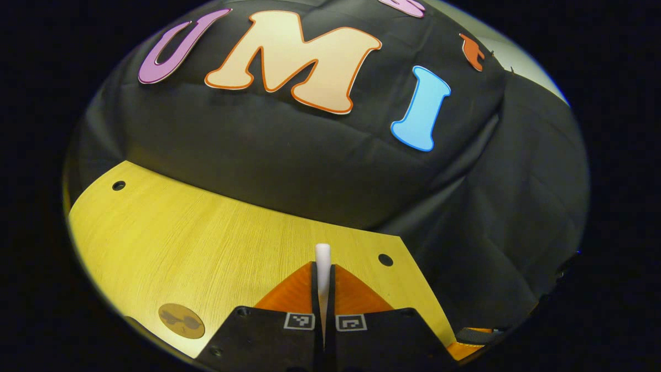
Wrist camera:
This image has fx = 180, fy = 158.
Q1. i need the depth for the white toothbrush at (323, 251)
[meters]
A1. I'd estimate 0.141 m.

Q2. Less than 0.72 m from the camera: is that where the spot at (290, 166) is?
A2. yep

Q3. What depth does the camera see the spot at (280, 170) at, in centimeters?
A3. 44.8 cm.

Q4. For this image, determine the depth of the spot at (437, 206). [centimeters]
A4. Approximately 64.3 cm.

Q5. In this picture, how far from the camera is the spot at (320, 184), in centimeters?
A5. The depth is 49.2 cm.

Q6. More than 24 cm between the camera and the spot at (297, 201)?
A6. yep

